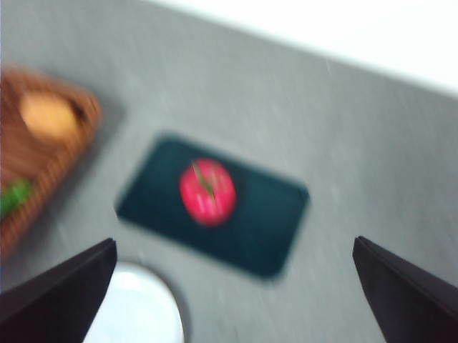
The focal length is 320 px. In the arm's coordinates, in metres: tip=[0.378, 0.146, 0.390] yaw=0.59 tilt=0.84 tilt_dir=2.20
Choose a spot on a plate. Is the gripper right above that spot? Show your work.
Plate: at (139, 314)
Spot straight below the gripper: (240, 310)
Offset right in the picture ≈ -0.134 m
Offset up in the picture ≈ -0.008 m
Picture right, in the arm's axes = (cos(yaw), sin(yaw)) = (cos(0.59), sin(0.59)) = (0.831, 0.556)
Picture up, in the arm's axes = (-sin(yaw), cos(yaw)) = (-0.556, 0.831)
Move = offset right × picture right + offset up × picture up = -0.134 × (0.831, 0.556) + (-0.008) × (-0.556, 0.831) = (-0.107, -0.081) m
Target = tip + move = (0.378, 0.146) + (-0.107, -0.081) = (0.271, 0.065) m
Distance to move = √((-0.107)² + (-0.081)²) = 0.134 m
Lined up (within 0.02 m)? 0.134 ≥ 0.02, so no
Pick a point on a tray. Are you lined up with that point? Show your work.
Tray: at (265, 232)
Spot straight below the gripper: (240, 310)
Offset right in the picture ≈ 0.035 m
Offset up in the picture ≈ 0.105 m
Picture right, in the arm's axes = (cos(yaw), sin(yaw)) = (cos(0.59), sin(0.59)) = (0.831, 0.556)
Picture up, in the arm's axes = (-sin(yaw), cos(yaw)) = (-0.556, 0.831)
Move = offset right × picture right + offset up × picture up = 0.035 × (0.831, 0.556) + 0.105 × (-0.556, 0.831) = (-0.029, 0.107) m
Target = tip + move = (0.378, 0.146) + (-0.029, 0.107) = (0.349, 0.253) m
Distance to move = √((-0.029)² + 0.107²) = 0.111 m
Lined up (within 0.02 m)? 0.111 ≥ 0.02, so no
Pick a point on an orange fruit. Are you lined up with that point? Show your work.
Orange fruit: at (49, 116)
Spot straight below the gripper: (240, 310)
Offset right in the picture ≈ -0.273 m
Offset up in the picture ≈ 0.244 m
Picture right, in the arm's axes = (cos(yaw), sin(yaw)) = (cos(0.59), sin(0.59)) = (0.831, 0.556)
Picture up, in the arm's axes = (-sin(yaw), cos(yaw)) = (-0.556, 0.831)
Move = offset right × picture right + offset up × picture up = -0.273 × (0.831, 0.556) + 0.244 × (-0.556, 0.831) = (-0.363, 0.051) m
Target = tip + move = (0.378, 0.146) + (-0.363, 0.051) = (0.015, 0.197) m
Distance to move = √((-0.363)² + 0.051²) = 0.367 m
Lined up (within 0.02 m)? 0.367 ≥ 0.02, so no
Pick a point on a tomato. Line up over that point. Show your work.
Tomato: at (207, 191)
Spot straight below the gripper: (240, 310)
Offset right in the picture ≈ -0.045 m
Offset up in the picture ≈ 0.140 m
Picture right, in the arm's axes = (cos(yaw), sin(yaw)) = (cos(0.59), sin(0.59)) = (0.831, 0.556)
Picture up, in the arm's axes = (-sin(yaw), cos(yaw)) = (-0.556, 0.831)
Move = offset right × picture right + offset up × picture up = -0.045 × (0.831, 0.556) + 0.140 × (-0.556, 0.831) = (-0.115, 0.091) m
Target = tip + move = (0.378, 0.146) + (-0.115, 0.091) = (0.263, 0.237) m
Distance to move = √((-0.115)² + 0.091²) = 0.147 m
Lined up to begin with (within 0.02 m)? 0.147 ≥ 0.02, so no
